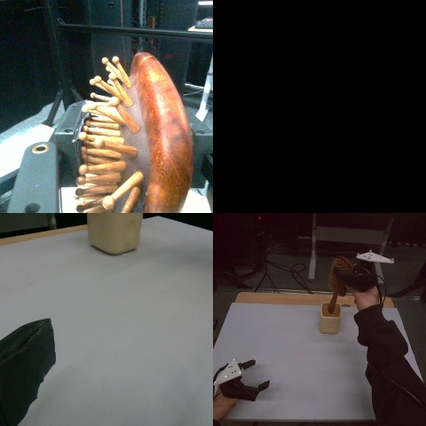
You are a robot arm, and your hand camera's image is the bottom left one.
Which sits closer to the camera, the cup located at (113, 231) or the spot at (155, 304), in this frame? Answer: Should be the spot at (155, 304).
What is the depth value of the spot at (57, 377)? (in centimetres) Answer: Roughly 16.7 centimetres.
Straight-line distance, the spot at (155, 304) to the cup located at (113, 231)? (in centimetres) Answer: Approximately 16.6 centimetres.
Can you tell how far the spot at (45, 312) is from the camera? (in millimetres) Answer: It's roughly 234 millimetres from the lens.
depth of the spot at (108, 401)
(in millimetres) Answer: Roughly 150 millimetres from the viewpoint.
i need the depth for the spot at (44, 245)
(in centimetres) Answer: Estimated at 39.4 centimetres.
